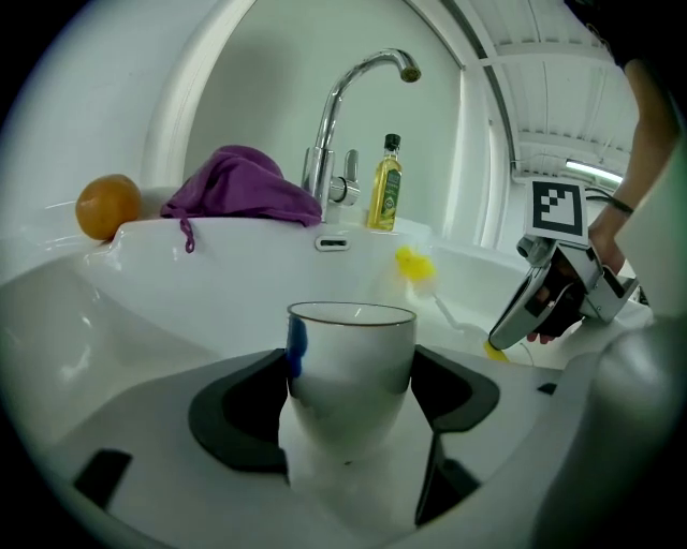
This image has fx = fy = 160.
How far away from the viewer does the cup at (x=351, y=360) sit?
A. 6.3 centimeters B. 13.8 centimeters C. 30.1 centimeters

A

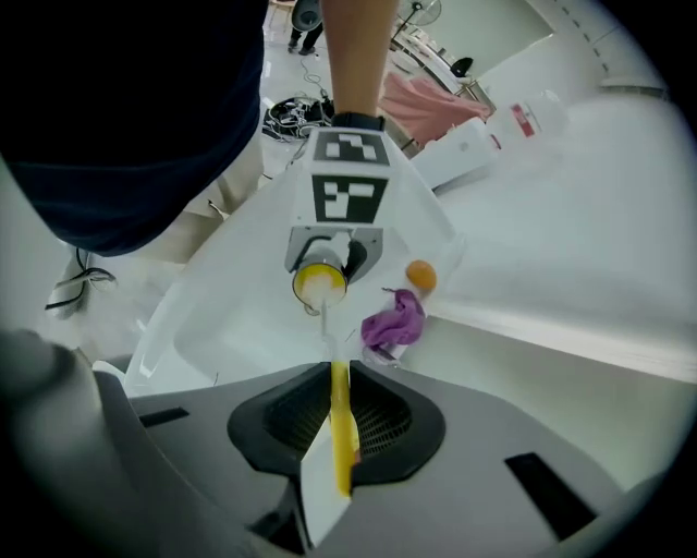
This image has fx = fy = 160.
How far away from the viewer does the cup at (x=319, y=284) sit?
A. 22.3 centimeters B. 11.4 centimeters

A

